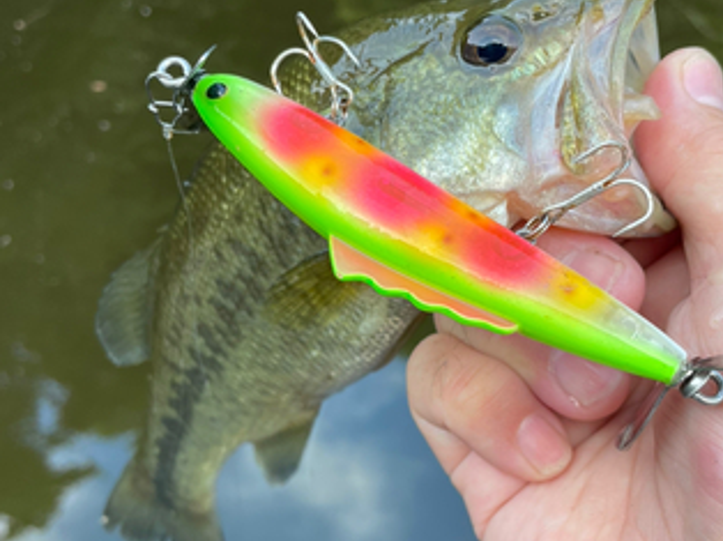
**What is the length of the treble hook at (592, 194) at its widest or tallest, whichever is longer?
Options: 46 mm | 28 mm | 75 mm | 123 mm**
28 mm

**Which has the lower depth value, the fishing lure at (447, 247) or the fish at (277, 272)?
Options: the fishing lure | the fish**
the fishing lure

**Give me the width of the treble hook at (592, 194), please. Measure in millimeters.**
19 mm

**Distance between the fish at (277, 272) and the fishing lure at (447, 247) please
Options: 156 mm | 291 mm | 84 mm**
84 mm

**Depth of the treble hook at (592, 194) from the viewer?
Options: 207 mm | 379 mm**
207 mm

